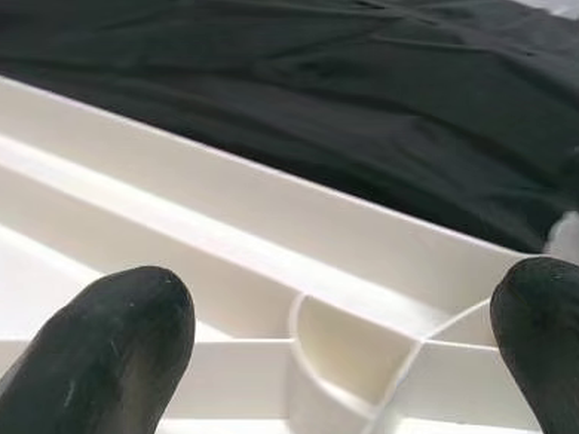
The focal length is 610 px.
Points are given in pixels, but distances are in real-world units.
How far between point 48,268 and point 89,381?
165mm

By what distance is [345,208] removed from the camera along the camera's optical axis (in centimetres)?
19.8

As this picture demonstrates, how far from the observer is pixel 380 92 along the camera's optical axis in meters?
0.357

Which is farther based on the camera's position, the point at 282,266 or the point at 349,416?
the point at 282,266

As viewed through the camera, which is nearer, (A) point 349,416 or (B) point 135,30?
(A) point 349,416

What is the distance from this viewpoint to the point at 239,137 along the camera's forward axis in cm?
30.4

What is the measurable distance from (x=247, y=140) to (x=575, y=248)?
178 mm

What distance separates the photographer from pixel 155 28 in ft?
1.399

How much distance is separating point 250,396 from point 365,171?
5.94 inches

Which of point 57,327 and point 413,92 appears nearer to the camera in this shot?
point 57,327

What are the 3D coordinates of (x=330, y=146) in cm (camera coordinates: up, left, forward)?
(3.5, -2.1, 30.2)

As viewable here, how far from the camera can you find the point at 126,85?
1.141ft

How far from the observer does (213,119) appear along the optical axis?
1.045ft

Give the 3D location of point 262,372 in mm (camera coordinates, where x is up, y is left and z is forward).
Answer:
(-40, 7, 155)

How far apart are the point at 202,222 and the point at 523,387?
0.154 m

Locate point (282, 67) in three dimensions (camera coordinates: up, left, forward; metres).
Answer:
(0.093, 0.004, 0.384)

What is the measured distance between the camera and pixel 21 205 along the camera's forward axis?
23.3 centimetres

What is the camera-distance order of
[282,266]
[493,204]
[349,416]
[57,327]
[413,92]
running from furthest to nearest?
[413,92], [493,204], [282,266], [349,416], [57,327]

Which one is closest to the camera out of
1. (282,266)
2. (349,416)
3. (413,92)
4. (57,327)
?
(57,327)

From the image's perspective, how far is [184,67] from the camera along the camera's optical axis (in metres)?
0.376

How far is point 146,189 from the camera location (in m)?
0.243

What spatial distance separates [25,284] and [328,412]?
119 millimetres
